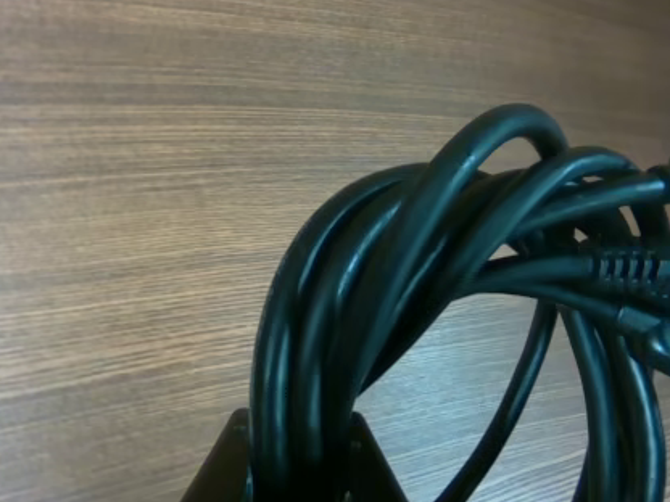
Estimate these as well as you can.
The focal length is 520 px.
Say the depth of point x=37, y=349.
25.3 cm.
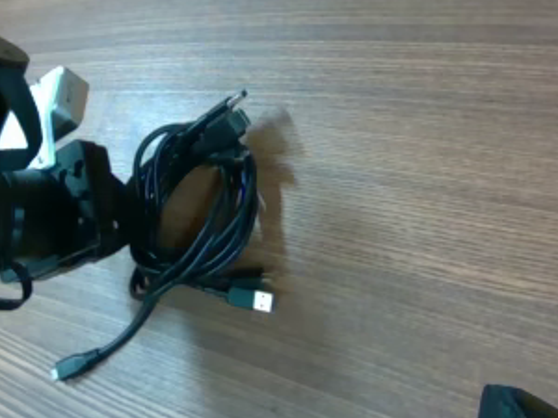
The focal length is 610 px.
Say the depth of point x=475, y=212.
36.9 cm.
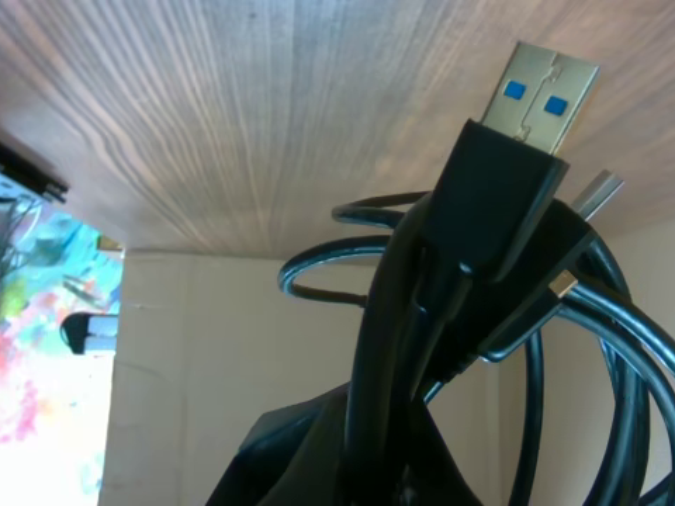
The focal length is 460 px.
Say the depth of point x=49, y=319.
227.1 cm.
